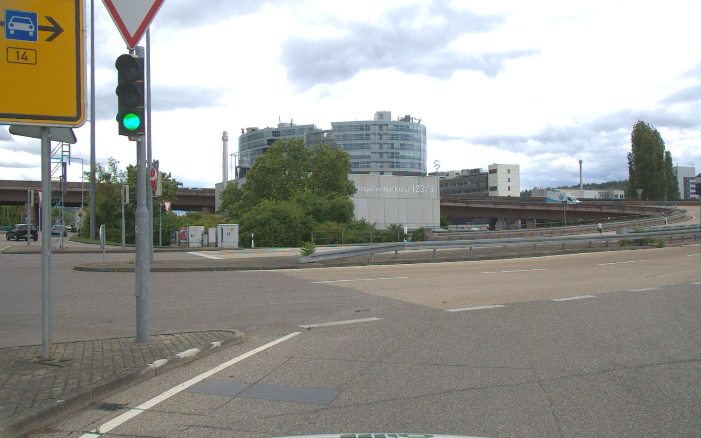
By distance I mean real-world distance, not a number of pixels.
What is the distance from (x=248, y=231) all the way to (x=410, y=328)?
39614mm

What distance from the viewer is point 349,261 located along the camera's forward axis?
22219 millimetres

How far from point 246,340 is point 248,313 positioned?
2.68 m

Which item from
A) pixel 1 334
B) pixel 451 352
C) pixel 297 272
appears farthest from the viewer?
pixel 297 272

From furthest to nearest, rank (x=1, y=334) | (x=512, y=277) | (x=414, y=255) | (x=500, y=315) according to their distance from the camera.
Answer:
(x=414, y=255) → (x=512, y=277) → (x=500, y=315) → (x=1, y=334)

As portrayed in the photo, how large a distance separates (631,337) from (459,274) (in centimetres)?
995

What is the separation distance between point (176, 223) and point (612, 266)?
120 ft

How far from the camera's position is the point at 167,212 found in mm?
48581

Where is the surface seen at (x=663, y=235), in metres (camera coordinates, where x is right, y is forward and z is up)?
(16.96, 32.52, -1.06)

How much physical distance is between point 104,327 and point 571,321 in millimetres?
7443

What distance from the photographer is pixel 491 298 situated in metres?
12.5

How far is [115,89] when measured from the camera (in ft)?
21.5

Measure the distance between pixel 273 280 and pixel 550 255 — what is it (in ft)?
49.4

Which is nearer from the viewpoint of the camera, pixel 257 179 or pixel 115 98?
pixel 115 98

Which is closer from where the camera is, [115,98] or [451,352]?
[115,98]

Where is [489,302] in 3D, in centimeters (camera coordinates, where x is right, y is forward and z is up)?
(269, 1193, -168)

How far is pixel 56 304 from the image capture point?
453 inches

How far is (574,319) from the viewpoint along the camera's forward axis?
9.79m

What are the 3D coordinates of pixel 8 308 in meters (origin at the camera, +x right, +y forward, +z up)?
(-6.41, 10.87, -1.64)

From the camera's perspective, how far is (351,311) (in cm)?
1066

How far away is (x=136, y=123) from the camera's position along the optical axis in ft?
22.8

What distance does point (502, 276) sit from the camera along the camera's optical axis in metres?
17.8

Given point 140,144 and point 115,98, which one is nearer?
point 115,98
